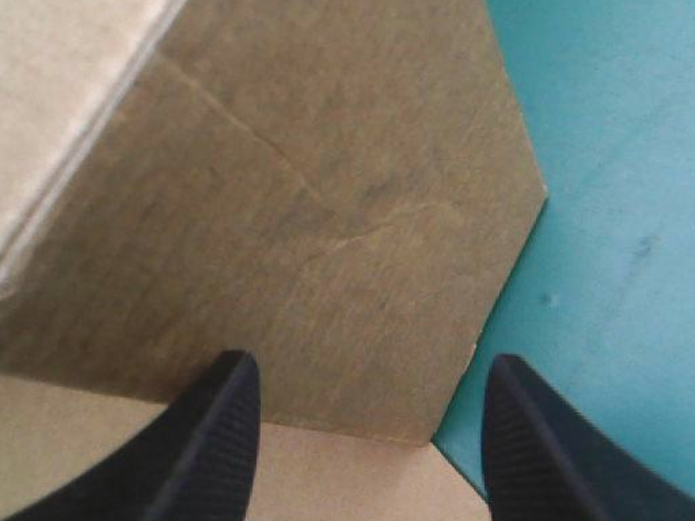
The surface at (684,185) and the end wall near (325,202) are 165 millimetres apart.
The surface at (420,234) has a depth from the camera of 161 millimetres.
Along the camera's viewing axis, the end wall near (325,202) is 120 millimetres out.
The camera's distance to the surface at (519,35) is greater than its distance to the surface at (672,457) by 49 millimetres.
As the crow flies, the surface at (678,84) to the surface at (432,400) is 144 millimetres.
The depth of the surface at (432,400) is 233 millimetres.
